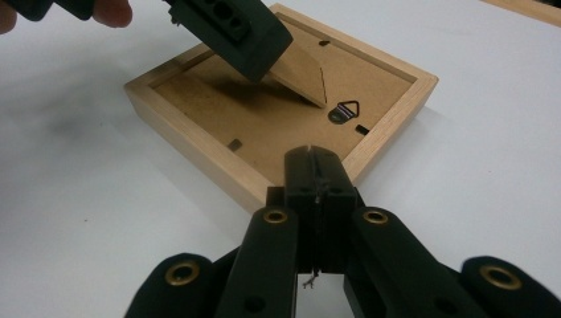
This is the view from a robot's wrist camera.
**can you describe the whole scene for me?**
a light wooden frame lies face down on a plain white surface, showing its brown backing board, a metal hanger and a flap. a dark gripper with brass-coloured rings at its joints fills the bottom of the view. another dark tool reaches in from the top left, with fingertips visible near the edge.

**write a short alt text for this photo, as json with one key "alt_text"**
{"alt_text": "a wooden picture frame lying face down on a white surface, with dark robot grippers near it"}

**From the viewpoint of this shot, is the point at 304,73 under 200 millimetres away? Reply YES or NO.**
YES

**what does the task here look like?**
it looks like the grippers are handling the back of a picture frame, around its stand flap.

**Which is the far one, pixel 254,125 or pixel 517,72?**
Pixel 517,72

**How long would a straight line from the point at 304,73 to pixel 331,110 be? (in mm)**
24 millimetres

**between pixel 439,73 and pixel 143,182 which is further from camera**
Pixel 439,73

